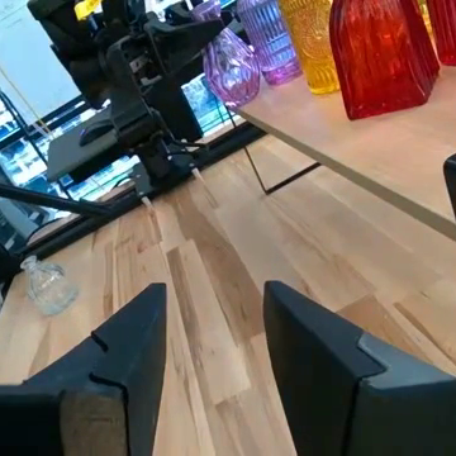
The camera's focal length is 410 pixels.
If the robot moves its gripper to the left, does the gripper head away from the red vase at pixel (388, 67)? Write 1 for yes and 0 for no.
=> 1
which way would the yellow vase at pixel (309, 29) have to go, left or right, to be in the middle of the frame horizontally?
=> left
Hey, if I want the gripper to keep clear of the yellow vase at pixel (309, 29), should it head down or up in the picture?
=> down
